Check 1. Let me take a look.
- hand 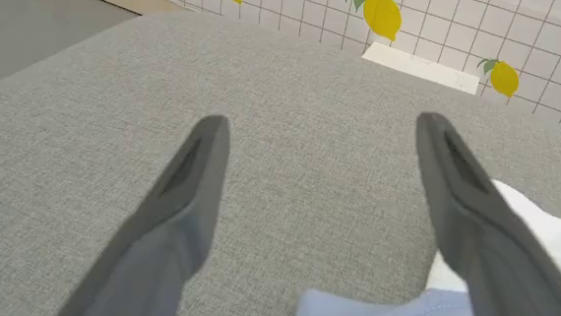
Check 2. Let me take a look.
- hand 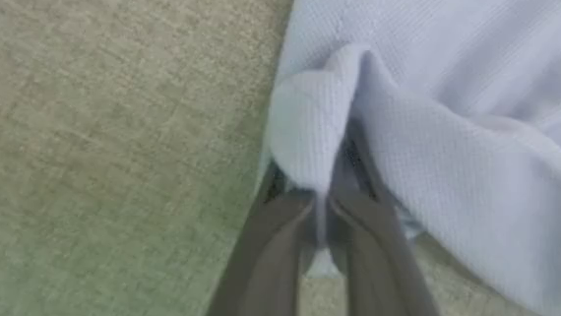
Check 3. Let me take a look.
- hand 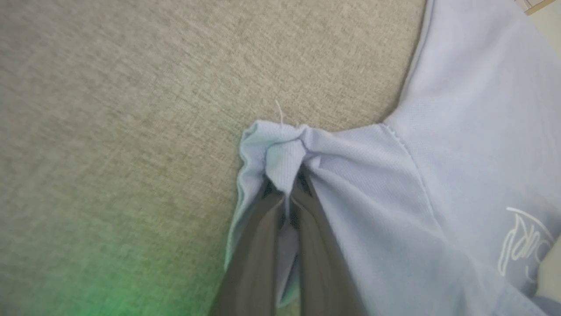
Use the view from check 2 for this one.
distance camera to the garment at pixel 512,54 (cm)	12.0
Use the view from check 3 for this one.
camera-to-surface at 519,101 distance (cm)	16.3
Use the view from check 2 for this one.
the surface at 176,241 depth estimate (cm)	10.6
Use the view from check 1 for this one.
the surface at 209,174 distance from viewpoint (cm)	9.7
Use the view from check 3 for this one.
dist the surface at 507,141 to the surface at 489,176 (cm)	3.7
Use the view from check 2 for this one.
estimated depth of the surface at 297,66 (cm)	10.8
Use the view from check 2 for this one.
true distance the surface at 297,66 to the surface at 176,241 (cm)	4.6
